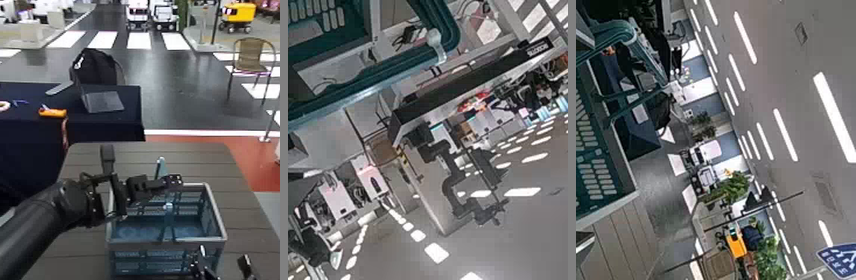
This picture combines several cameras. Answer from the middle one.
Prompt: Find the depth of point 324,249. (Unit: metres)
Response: 2.2

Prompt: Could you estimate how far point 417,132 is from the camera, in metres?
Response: 1.7

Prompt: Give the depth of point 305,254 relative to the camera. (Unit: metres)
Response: 2.1

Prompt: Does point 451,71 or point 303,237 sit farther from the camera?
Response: point 303,237

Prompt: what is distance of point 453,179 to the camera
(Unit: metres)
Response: 1.8

